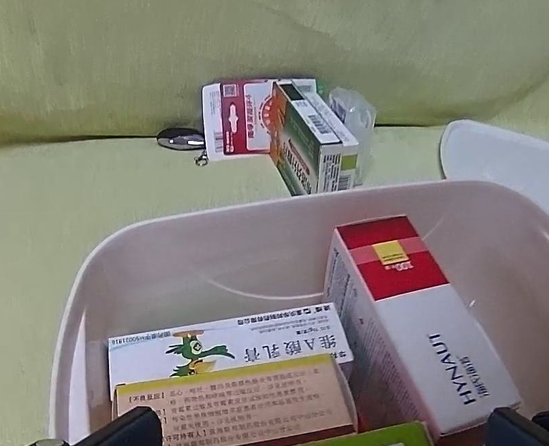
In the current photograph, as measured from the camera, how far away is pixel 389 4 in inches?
19.68

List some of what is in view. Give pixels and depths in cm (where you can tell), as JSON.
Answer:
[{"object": "green bird", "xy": [192, 349], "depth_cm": 25.0}, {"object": "key ring", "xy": [178, 140]}, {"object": "pale plastic bin", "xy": [256, 210], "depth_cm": 27.3}, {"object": "tan box", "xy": [244, 408], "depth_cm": 20.8}, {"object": "red-and-white HYNAUT box", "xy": [413, 326], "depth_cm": 22.8}]

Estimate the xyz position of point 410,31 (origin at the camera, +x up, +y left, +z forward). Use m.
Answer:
(0.214, -0.143, 0.522)

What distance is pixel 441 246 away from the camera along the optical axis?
327mm

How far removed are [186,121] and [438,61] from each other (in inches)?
11.50

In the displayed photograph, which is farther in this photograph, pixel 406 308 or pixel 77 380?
pixel 406 308

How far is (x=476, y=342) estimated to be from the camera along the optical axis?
0.729 ft

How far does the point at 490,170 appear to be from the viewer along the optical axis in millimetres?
532

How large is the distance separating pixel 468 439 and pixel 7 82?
21.70 inches

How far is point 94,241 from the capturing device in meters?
0.440

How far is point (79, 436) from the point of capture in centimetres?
18.6

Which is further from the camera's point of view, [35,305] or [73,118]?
[73,118]

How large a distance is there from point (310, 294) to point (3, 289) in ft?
0.888

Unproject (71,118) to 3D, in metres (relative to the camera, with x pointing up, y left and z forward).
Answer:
(0.125, 0.235, 0.551)

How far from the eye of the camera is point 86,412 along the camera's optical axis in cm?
19.5

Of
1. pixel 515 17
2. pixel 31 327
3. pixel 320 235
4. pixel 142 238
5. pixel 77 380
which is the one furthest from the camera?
pixel 515 17

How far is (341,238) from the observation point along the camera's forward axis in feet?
0.887

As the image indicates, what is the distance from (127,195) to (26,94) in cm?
18.4
